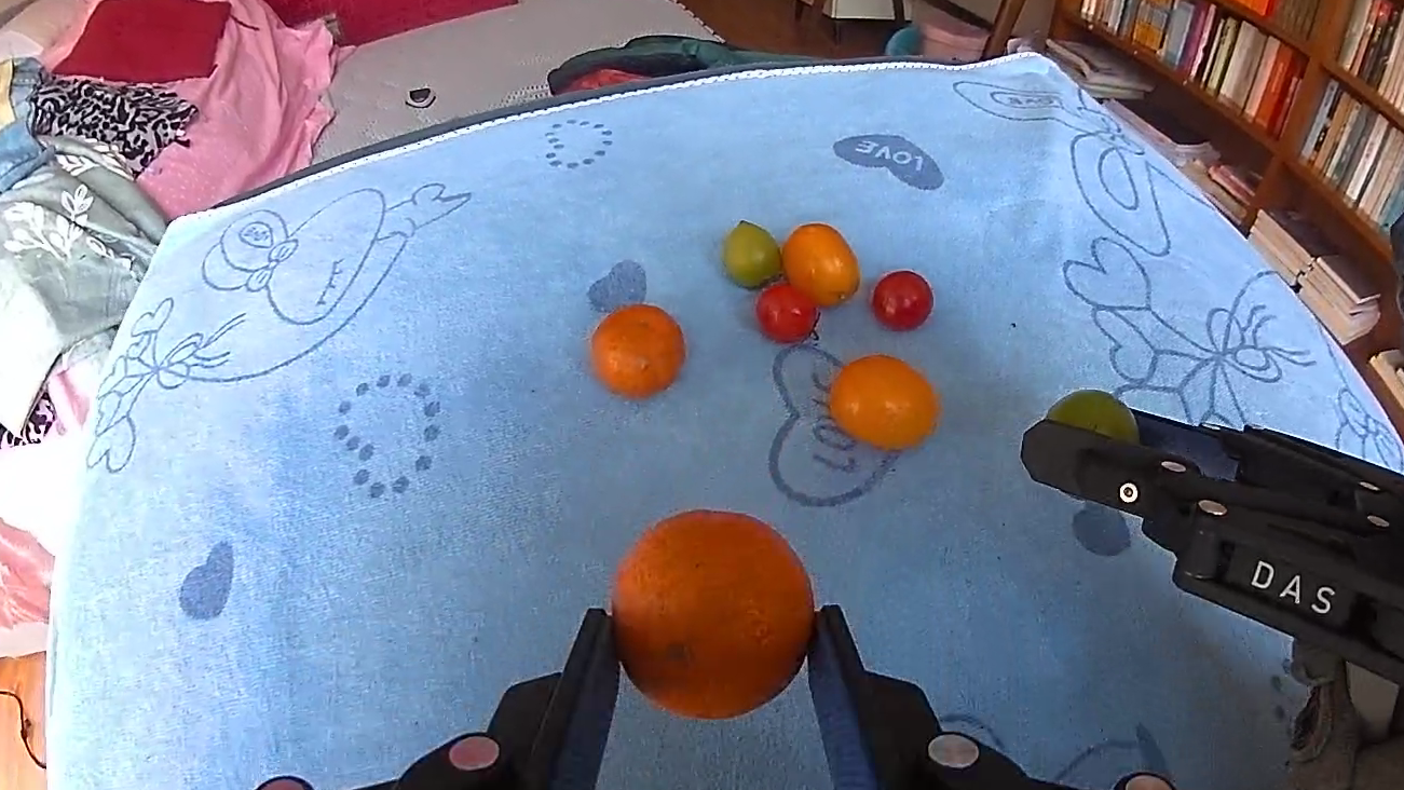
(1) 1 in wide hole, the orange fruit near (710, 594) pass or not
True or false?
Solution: False
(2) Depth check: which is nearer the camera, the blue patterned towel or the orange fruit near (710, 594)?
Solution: The orange fruit is nearer.
